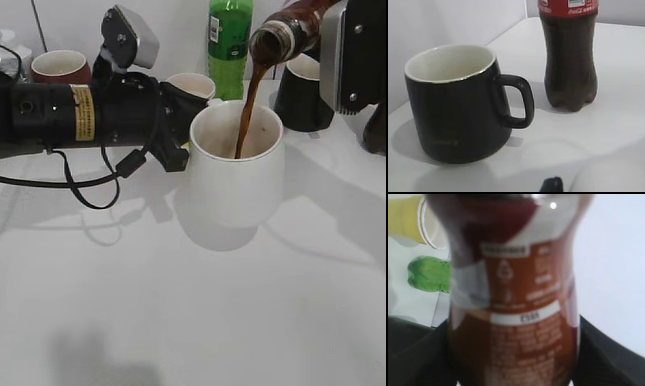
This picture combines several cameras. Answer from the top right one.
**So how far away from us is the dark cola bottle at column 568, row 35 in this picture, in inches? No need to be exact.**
14 in.

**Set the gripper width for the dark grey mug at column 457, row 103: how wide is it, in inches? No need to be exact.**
4 in.

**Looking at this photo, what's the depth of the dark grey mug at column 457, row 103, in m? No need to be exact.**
0.29 m.

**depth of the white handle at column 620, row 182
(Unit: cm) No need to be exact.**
9 cm.

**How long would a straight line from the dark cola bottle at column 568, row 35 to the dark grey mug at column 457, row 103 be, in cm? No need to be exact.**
13 cm.

